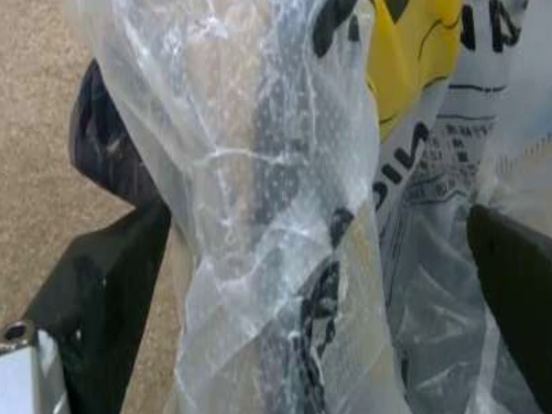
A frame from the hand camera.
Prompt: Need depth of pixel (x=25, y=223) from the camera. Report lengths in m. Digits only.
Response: 0.323

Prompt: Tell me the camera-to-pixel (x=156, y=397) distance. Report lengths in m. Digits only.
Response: 0.308

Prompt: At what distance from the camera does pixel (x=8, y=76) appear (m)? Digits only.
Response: 0.349

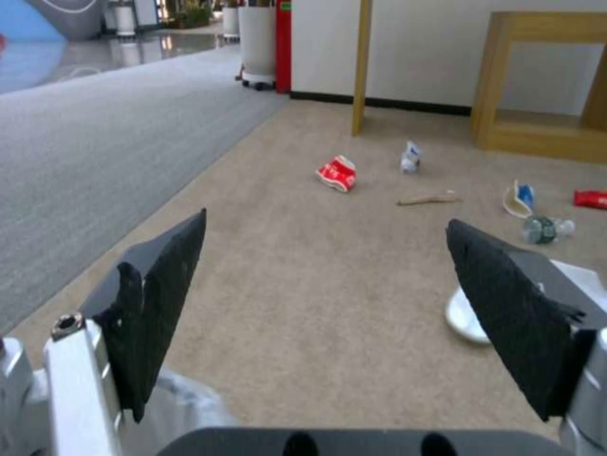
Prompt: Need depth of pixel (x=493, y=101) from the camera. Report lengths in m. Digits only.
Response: 1.498

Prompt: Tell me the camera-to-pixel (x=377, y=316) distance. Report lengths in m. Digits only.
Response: 0.707

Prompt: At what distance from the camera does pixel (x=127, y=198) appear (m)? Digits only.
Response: 1.136

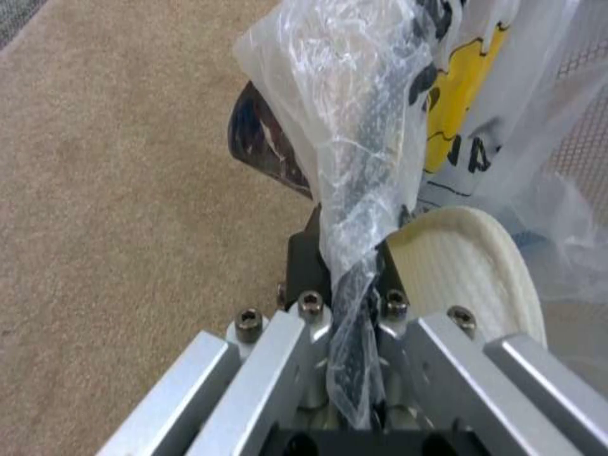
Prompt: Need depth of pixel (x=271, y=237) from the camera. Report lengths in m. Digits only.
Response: 0.370

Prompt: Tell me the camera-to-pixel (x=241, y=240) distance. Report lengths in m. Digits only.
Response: 0.362

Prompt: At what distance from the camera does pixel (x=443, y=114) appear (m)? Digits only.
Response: 0.148

